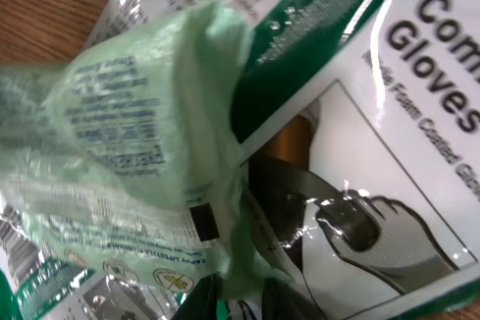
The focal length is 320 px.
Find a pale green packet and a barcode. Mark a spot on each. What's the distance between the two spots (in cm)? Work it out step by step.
Pale green packet: pixel (109, 151), depth ≈ 7.6 cm
Barcode: pixel (26, 258), depth ≈ 16.3 cm
Difference across the image ≈ 9.3 cm
Depth difference = 16.3 − 7.6 = 8.7 cm
Straight-line distance = √(difference across the image² + depth difference²) = √(9.3² + 8.7²) = 12.7 cm
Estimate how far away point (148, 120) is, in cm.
6.9
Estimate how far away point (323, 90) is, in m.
0.08
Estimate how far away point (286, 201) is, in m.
0.09
